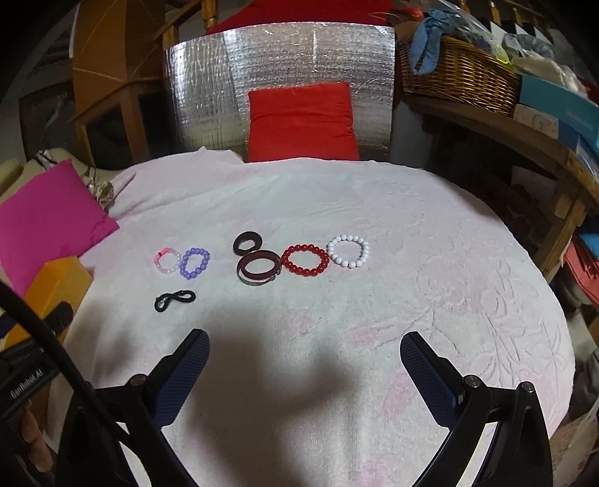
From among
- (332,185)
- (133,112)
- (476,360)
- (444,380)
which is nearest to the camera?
(444,380)

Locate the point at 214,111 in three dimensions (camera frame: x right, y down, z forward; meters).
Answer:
(-0.397, -0.682, 0.808)

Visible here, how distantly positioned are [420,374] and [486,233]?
1.468 ft

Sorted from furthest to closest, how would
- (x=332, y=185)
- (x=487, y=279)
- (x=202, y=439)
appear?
(x=332, y=185) > (x=487, y=279) > (x=202, y=439)

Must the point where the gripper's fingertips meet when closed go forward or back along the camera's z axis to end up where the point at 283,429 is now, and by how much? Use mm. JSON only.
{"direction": "forward", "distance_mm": 34}

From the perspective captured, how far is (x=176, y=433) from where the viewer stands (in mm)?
151

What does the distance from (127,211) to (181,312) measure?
506 millimetres

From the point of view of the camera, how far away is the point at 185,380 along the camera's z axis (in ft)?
0.257

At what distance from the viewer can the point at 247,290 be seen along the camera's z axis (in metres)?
0.285

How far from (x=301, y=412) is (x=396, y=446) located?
0.093 metres

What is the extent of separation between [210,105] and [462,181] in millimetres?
1172

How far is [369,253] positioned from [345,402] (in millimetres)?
211

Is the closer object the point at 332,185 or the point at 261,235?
the point at 261,235

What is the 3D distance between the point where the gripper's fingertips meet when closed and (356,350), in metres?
0.115

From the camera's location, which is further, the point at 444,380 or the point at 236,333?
the point at 236,333

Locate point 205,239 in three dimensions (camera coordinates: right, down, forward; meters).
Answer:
(-0.167, -0.042, 0.369)

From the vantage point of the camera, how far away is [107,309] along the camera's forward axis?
0.854ft

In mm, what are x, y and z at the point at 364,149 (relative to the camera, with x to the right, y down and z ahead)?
(280, -525, 936)

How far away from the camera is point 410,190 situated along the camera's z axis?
49.1 cm

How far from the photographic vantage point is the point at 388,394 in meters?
0.180

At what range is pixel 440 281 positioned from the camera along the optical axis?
0.280 m

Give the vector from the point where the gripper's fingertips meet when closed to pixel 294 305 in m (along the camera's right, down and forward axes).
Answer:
(-0.011, 0.011, 0.134)

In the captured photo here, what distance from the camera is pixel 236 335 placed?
0.238m

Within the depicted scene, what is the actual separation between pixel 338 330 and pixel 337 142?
28.16 inches

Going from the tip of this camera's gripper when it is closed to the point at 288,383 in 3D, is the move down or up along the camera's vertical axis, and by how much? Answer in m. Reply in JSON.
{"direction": "down", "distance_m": 0.075}

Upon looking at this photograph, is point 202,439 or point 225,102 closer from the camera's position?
point 202,439

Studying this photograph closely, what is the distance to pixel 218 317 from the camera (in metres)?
0.255
